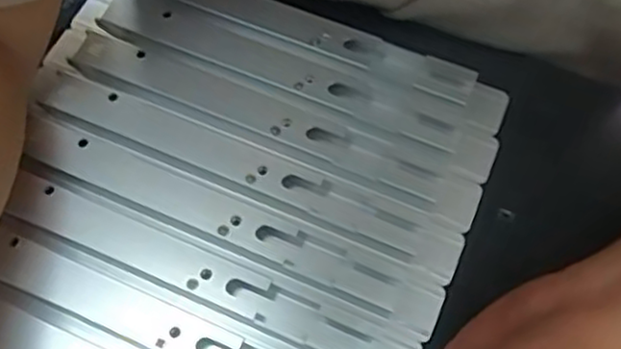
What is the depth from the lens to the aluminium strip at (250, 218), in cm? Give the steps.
Opposite edges: (32, 109), (440, 309)
Physical size across the line of sight ≈ 19.6 cm
Apparent size = √((440 − 32)² + (309 − 109)²) = 454 px
Focal length ≈ 700 px
Distance from the camera = focal length × physical size / apparent size = 700 × 19.6 / 454 = 30.2 cm
